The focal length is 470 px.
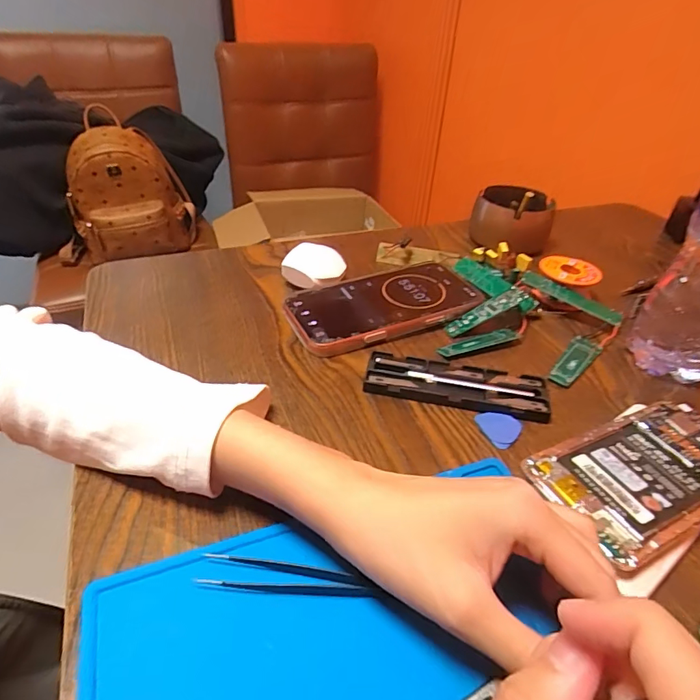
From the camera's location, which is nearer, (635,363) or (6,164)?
(635,363)

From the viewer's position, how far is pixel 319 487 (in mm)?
216

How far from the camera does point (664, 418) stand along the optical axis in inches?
11.93

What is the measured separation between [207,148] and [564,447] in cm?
120.5

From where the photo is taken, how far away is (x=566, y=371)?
363 mm

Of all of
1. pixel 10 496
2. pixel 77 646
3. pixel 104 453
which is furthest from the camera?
pixel 10 496

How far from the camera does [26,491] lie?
1217 millimetres

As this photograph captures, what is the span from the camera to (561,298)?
42.1 cm

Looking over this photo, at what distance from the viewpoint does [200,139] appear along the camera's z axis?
1221mm

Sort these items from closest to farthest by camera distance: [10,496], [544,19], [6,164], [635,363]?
[635,363] → [544,19] → [6,164] → [10,496]

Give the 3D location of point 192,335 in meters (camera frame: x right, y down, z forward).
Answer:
(-0.125, -0.012, 0.378)

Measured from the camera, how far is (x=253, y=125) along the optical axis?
3.836 feet

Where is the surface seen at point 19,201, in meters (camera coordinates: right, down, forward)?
(-0.703, -0.316, 1.009)

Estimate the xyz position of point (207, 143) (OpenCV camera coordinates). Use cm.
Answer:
(-36.5, -53.0, 121.9)

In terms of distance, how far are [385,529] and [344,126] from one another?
123.9 centimetres

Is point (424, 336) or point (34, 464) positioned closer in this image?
point (424, 336)

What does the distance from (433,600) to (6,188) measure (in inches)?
46.69

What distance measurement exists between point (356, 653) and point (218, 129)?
125.2cm

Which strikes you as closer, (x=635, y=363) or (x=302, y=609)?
(x=302, y=609)

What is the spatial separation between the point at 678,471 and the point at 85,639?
316mm

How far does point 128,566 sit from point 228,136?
3.810 feet

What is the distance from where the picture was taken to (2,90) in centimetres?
103.6

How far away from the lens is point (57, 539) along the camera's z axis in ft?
3.970
